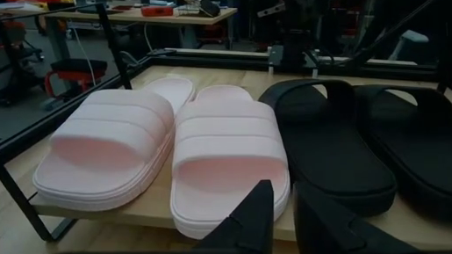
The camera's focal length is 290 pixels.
Q1. From the camera, how far is the black slide @ (334, 163) (cm)? A rough figure will do.
A1. 25 cm

Q2. Give the distance from the end effector fingertips to the pink slide @ (229, 152). Report lengths in cm. A rough figure will do.
A2. 12 cm

Q3. Relative to the gripper, is the black slide @ (334, 163) on the left?
A3. no

